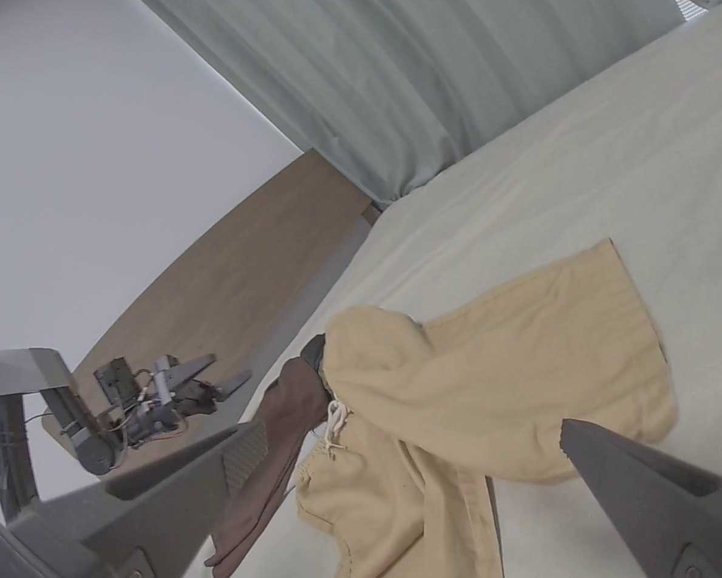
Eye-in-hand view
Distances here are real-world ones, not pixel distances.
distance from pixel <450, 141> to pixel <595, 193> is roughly 86.6 centimeters
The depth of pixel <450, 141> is 109.6 centimeters.
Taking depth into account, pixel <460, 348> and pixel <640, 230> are 24.0 centimeters apart.
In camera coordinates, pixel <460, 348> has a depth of 33.9 centimeters.
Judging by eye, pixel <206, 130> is 125.2 centimeters from the camera.
